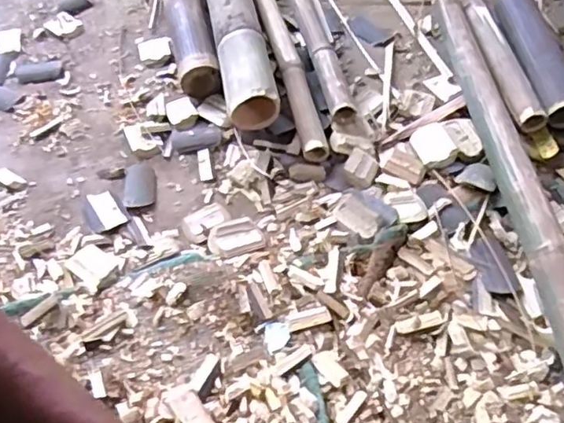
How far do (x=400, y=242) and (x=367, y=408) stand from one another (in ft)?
0.637

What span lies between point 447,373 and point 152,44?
627 mm

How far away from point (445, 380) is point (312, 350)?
136mm

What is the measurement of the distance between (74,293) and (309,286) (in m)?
0.263

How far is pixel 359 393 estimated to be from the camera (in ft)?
2.037

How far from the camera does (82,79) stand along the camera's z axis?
86.7 centimetres

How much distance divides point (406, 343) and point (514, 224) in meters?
0.197

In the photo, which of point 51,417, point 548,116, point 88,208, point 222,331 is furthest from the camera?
point 548,116

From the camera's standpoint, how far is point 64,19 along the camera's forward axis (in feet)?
3.076

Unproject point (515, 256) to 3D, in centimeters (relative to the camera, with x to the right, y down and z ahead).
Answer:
(26.7, 5.1, 72.3)

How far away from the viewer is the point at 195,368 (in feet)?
2.053

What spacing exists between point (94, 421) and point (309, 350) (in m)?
0.324

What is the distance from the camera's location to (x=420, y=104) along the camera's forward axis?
854mm

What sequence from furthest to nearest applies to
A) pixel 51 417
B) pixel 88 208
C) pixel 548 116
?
1. pixel 548 116
2. pixel 88 208
3. pixel 51 417

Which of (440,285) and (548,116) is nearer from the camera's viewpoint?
(440,285)

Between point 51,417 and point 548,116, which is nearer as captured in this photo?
point 51,417

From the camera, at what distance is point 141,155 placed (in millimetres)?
784

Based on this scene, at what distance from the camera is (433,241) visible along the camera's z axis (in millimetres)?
723

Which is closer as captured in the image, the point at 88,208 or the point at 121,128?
the point at 88,208

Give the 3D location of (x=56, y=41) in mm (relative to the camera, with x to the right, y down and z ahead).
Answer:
(-361, -272, 910)

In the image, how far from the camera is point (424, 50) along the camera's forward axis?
0.923 meters

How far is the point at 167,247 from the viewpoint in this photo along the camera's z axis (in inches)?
27.83

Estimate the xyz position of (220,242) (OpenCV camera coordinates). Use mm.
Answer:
(-74, 36, 710)
